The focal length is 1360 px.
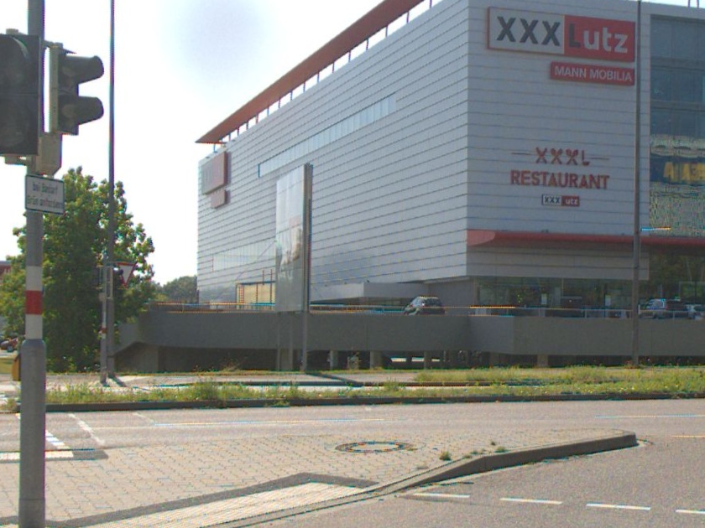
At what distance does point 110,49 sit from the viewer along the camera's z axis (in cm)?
4176

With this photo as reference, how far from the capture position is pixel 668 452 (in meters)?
13.4

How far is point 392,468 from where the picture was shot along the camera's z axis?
11.8 m

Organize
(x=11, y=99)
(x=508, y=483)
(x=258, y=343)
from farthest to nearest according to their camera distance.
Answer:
(x=258, y=343) > (x=508, y=483) > (x=11, y=99)

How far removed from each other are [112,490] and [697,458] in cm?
568

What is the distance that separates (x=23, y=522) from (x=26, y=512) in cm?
8

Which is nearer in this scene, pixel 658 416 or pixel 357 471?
pixel 357 471

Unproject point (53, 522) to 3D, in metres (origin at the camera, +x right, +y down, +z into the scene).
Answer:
(-2.01, 1.67, 9.30)

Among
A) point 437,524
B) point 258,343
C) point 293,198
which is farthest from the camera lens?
point 258,343

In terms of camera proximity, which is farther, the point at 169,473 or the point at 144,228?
the point at 144,228

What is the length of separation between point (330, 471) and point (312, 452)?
104 centimetres

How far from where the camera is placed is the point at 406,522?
9.50 meters

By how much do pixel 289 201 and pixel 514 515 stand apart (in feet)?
112

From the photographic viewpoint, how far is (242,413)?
19.3 m

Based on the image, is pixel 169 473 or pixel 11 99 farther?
pixel 169 473

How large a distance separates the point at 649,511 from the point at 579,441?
349 centimetres

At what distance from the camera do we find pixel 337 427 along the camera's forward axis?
16.7 metres

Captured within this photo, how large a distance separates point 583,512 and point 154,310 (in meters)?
45.1

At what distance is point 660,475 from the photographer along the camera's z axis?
1187 cm

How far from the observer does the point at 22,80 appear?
886cm

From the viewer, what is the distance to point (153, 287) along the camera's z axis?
5470 cm

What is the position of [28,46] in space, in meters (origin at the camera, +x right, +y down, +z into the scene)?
(-2.04, -1.31, 8.86)

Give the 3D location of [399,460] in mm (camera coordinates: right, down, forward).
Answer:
(430, 1687, 12164)
